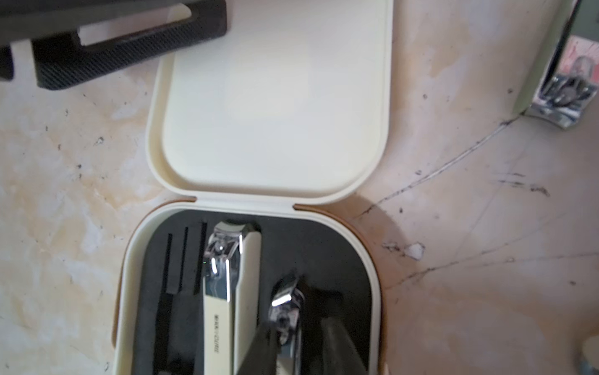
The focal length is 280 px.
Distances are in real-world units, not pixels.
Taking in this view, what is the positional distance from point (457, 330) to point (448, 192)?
48 millimetres

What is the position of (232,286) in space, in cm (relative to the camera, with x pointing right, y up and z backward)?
(-2.5, -3.5, -10.6)

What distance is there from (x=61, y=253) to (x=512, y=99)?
8.91 inches

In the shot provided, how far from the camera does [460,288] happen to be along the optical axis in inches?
4.22

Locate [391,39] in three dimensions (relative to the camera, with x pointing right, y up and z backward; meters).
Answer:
(0.038, 0.058, -0.119)

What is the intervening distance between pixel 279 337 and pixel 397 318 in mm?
46

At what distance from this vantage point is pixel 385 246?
11.4 centimetres

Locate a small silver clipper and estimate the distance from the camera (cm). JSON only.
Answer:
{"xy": [286, 307], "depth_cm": 10.3}

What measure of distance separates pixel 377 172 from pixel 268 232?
5.0 cm

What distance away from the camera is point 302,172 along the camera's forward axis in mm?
123

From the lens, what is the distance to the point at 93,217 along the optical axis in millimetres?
150

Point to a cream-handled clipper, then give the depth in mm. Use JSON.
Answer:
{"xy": [226, 307], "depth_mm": 105}

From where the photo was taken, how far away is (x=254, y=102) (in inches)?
5.16

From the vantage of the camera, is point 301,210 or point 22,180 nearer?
point 301,210

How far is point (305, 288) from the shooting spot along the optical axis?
0.350 ft

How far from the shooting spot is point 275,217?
109mm

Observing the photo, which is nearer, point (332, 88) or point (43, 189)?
point (332, 88)

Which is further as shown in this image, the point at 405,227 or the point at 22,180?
the point at 22,180

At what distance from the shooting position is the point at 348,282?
101 millimetres
